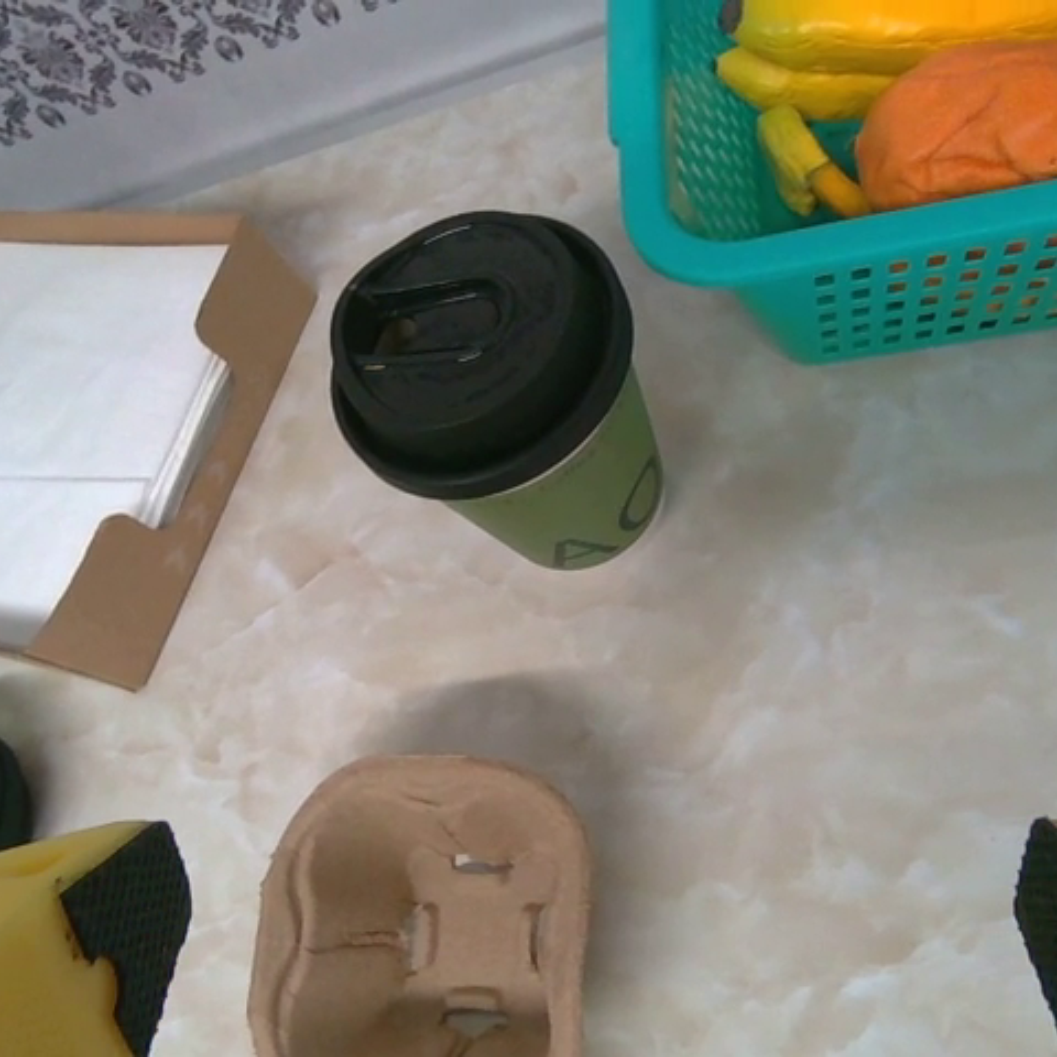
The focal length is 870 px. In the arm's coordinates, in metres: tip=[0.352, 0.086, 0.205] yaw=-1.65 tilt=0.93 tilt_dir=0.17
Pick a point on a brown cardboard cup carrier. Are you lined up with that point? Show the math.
Brown cardboard cup carrier: at (426, 892)
Where the gripper would land if lowered straight down: (801, 916)
Offset right in the image ≈ -0.125 m
Offset up in the image ≈ 0.008 m
Image right, in the arm's axes = (cos(yaw), sin(yaw)) = (cos(-1.65), sin(-1.65)) = (-0.079, -0.997)
Image up, in the arm's axes = (-sin(yaw), cos(yaw)) = (0.997, -0.079)
Move = offset right * image right + offset up * image up = -0.125 * (-0.079, -0.997) + 0.008 * (0.997, -0.079) = (0.018, 0.124) m
Goal = tip + move = (0.352, 0.086) + (0.018, 0.124) = (0.370, 0.210) m
Length of the move = sqrt(0.018^2 + 0.124^2) = 0.125 m
Lined up (within 0.02 m)? 0.125 >= 0.02, so no
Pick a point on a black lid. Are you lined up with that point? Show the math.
Black lid: at (483, 335)
Where the gripper would land if lowered straight down: (801, 916)
Offset right in the image ≈ -0.055 m
Offset up in the image ≈ 0.137 m
Image right, in the arm's axes = (cos(yaw), sin(yaw)) = (cos(-1.65), sin(-1.65)) = (-0.079, -0.997)
Image up, in the arm's axes = (-sin(yaw), cos(yaw)) = (0.997, -0.079)
Move = offset right * image right + offset up * image up = -0.055 * (-0.079, -0.997) + 0.137 * (0.997, -0.079) = (0.141, 0.044) m
Goal = tip + move = (0.352, 0.086) + (0.141, 0.044) = (0.493, 0.130) m
Length of the move = sqrt(0.141^2 + 0.044^2) = 0.148 m
Lined up (within 0.02 m)? 0.148 >= 0.02, so no
